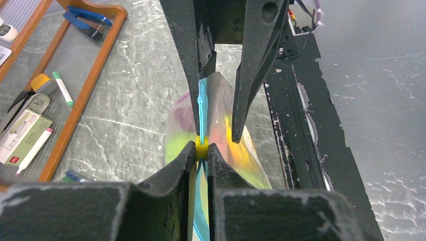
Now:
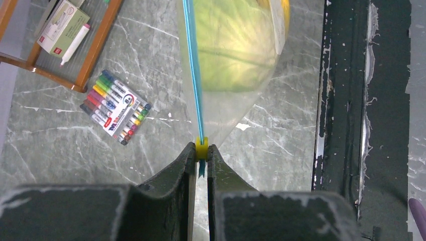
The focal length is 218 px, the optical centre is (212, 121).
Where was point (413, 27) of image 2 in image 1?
[332, 96]
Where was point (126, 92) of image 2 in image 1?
hidden
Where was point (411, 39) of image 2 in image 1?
[334, 104]
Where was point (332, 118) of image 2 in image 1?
[297, 179]
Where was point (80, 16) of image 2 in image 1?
[42, 122]
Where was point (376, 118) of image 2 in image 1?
[332, 172]
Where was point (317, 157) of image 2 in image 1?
hidden
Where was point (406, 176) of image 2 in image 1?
[375, 221]
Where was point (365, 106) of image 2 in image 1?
[321, 163]
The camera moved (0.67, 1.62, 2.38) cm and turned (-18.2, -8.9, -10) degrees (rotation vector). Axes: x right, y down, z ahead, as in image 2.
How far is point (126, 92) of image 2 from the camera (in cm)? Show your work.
Match in image 1: hidden, so can't triangulate
Estimated depth ≈ 42.5 cm
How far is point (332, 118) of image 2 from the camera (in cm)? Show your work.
Match in image 1: (297, 179)
Lens distortion: small
Without the rotation = (297, 179) rotated by (18.2, 8.9, 10) degrees = (328, 127)
Shift in y = 127 - 118 = 9 px, too small to triangulate
Estimated depth ≈ 33.0 cm
